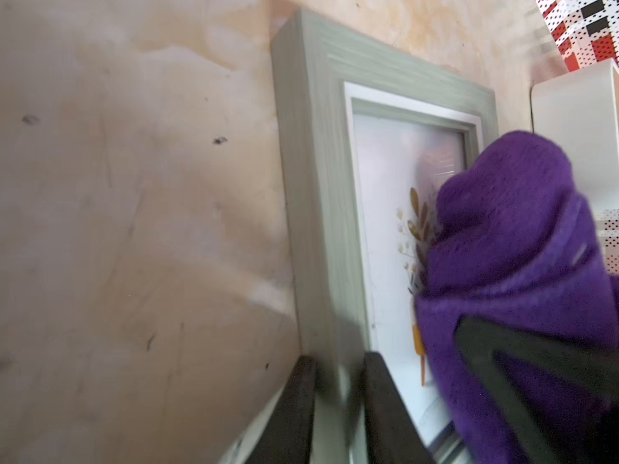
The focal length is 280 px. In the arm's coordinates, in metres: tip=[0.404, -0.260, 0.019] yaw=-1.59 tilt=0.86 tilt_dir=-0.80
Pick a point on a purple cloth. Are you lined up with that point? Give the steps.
Purple cloth: pixel (515, 266)
Spot straight below the gripper: (334, 367)
Gap right in the picture ≈ 0.060 m
Gap up in the picture ≈ 0.029 m
Picture right, in the arm's axes = (cos(yaw), sin(yaw)) = (cos(-1.59), sin(-1.59)) = (-0.019, -1.000)
Picture up, in the arm's axes = (-sin(yaw), cos(yaw)) = (1.000, -0.019)
Move = gap right · picture right + gap up · picture up = 0.060 · (-0.019, -1.000) + 0.029 · (1.000, -0.019) = (0.028, -0.061) m
Target = tip + move = (0.404, -0.260) + (0.028, -0.061) = (0.432, -0.321) m
Length of the move = √(0.028² + (-0.061)²) = 0.067 m
Lined up (within 0.02 m)? 0.067 ≥ 0.02, so no
